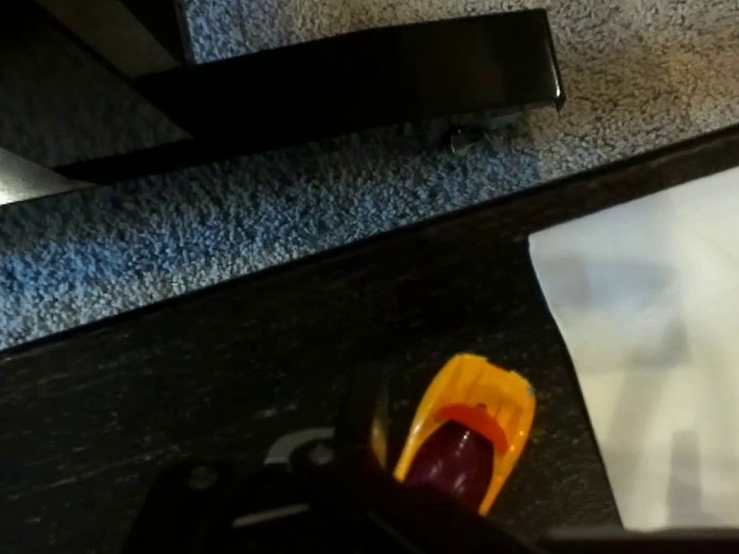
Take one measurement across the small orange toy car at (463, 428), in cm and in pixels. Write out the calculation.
Actual size ≈ 3.0 cm
Endpoints: (417, 410), (521, 451)
Apparent size = √((521 - 417)² + (451 - 410)²) = 112 px
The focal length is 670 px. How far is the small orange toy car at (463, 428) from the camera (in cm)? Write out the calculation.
Distance = focal length × actual size / apparent size = 670 × 3.0 / 112 = 17.9 cm
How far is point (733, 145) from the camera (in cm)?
20.2
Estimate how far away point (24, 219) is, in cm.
59.3
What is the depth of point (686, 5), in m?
0.607
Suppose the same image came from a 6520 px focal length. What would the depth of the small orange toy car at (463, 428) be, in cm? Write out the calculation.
Distance = focal length × actual size / apparent size = 6520 × 3.0 / 112 = 174.6 cm
